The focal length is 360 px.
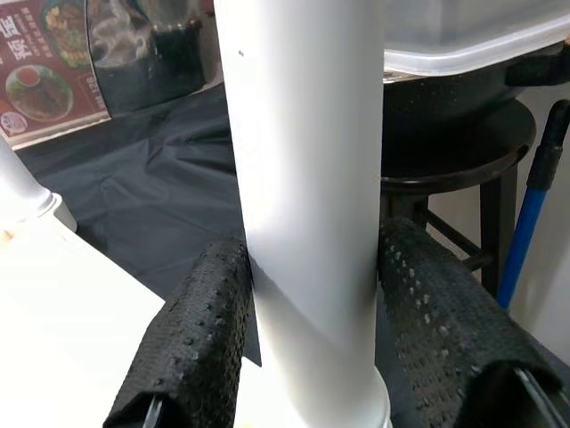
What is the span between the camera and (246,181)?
0.08 metres

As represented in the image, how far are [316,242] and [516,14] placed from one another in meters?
0.30

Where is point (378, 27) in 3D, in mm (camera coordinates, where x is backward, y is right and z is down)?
(-71, 18, -37)

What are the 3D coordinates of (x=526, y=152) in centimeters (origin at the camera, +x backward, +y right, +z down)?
(-41.6, 27.7, -7.2)

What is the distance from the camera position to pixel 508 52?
261mm

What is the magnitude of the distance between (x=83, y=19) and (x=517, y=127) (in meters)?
0.66

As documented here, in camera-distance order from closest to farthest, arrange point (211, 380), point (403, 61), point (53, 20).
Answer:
point (211, 380), point (403, 61), point (53, 20)

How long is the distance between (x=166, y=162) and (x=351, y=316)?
1.292 ft

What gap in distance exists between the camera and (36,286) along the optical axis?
27.3 cm

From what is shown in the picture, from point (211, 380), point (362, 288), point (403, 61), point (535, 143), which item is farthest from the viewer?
point (535, 143)

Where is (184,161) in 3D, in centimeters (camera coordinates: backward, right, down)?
(-43.1, -12.3, -6.2)

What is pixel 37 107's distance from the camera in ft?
2.04

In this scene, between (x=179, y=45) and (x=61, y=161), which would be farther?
(x=179, y=45)

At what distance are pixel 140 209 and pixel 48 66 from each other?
41.3 centimetres

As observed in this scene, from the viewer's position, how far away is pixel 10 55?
0.58m

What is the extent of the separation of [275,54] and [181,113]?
1.773 ft

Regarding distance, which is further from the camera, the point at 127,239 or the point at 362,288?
the point at 127,239

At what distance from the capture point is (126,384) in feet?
0.18

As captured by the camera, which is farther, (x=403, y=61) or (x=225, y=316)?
(x=403, y=61)

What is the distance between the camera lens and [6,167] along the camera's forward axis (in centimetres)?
28.7

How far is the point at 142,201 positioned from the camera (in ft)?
1.26

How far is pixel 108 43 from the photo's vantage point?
61.0cm

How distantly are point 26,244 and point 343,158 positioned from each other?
33.4cm
